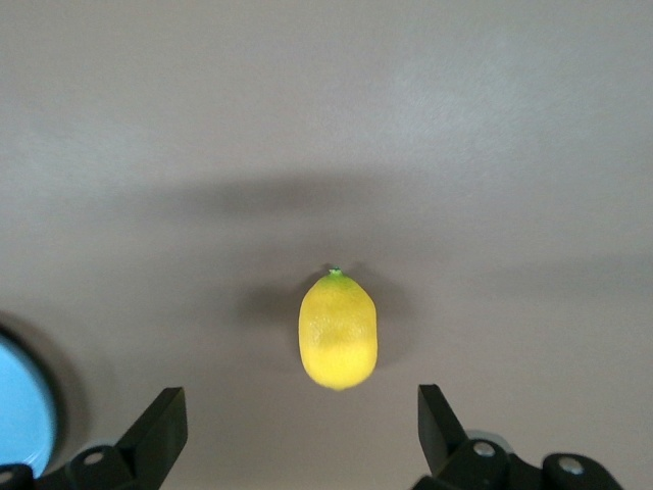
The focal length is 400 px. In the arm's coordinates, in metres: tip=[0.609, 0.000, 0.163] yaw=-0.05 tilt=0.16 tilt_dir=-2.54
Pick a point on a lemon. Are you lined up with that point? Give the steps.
Lemon: at (339, 347)
Spot straight below the gripper: (333, 292)
Gap right in the picture: about 0.005 m
Gap up in the picture: about -0.035 m
Picture right, in the arm's axes = (cos(yaw), sin(yaw)) = (cos(-0.05), sin(-0.05)) = (0.999, -0.050)
Picture up, in the arm's axes = (-sin(yaw), cos(yaw)) = (0.050, 0.999)
Move = gap right * picture right + gap up * picture up = 0.005 * (0.999, -0.050) + (-0.035) * (0.050, 0.999) = (0.003, -0.035) m
Goal = tip + move = (0.609, 0.000) + (0.003, -0.035) = (0.612, -0.035) m
Distance to move = sqrt(0.003^2 + (-0.035)^2) = 0.035 m
Lined up (within 0.02 m)? 0.035 >= 0.02, so no
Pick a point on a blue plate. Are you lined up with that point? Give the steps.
Blue plate: at (28, 410)
Spot straight below the gripper: (333, 292)
Gap right in the picture: about -0.300 m
Gap up in the picture: about -0.139 m
Picture right, in the arm's axes = (cos(yaw), sin(yaw)) = (cos(-0.05), sin(-0.05)) = (0.999, -0.050)
Picture up, in the arm's axes = (-sin(yaw), cos(yaw)) = (0.050, 0.999)
Move = gap right * picture right + gap up * picture up = -0.300 * (0.999, -0.050) + (-0.139) * (0.050, 0.999) = (-0.307, -0.124) m
Goal = tip + move = (0.609, 0.000) + (-0.307, -0.124) = (0.302, -0.124) m
Distance to move = sqrt((-0.307)^2 + (-0.124)^2) = 0.331 m
Lined up (within 0.02 m)? 0.331 >= 0.02, so no
